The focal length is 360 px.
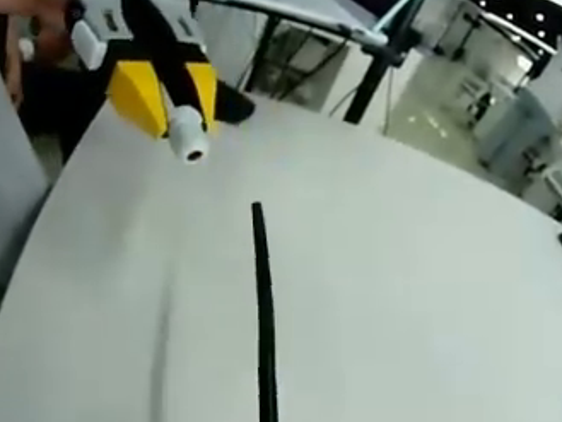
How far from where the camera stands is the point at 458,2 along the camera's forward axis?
4434mm

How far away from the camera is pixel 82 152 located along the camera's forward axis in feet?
1.02

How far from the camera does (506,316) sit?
1.217ft

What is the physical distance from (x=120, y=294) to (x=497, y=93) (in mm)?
4466

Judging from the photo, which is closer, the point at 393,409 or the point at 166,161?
the point at 393,409

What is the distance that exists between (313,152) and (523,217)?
51.2 centimetres

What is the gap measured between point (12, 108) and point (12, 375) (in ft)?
0.68

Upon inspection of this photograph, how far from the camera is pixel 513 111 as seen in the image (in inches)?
110.67

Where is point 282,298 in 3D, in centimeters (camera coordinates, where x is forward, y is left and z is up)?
(27.1, -0.2, -6.6)

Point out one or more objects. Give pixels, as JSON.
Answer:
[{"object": "cable gland", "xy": [188, 146]}]

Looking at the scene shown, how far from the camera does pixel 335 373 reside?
238mm

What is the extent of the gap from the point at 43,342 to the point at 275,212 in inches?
9.04

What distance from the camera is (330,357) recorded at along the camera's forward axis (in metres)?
0.25

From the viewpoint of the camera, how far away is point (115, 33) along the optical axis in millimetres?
180

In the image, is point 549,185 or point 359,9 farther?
point 549,185

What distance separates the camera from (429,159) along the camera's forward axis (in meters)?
0.61

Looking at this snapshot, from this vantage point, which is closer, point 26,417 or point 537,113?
point 26,417

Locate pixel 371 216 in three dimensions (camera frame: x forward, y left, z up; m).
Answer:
(0.400, -0.102, -0.004)
